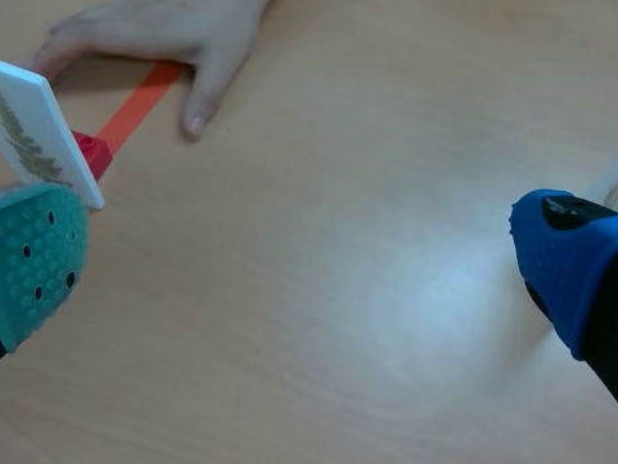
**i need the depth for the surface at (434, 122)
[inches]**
Approx. 15.0 in.

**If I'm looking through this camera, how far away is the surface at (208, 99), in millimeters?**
Approx. 359 mm.

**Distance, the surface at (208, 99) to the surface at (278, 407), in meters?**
Approx. 0.205 m.

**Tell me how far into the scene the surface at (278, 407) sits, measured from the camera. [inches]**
Approx. 11.6 in.

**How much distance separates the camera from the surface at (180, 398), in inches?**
Approx. 11.6 in.

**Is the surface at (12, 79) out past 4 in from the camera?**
Yes.

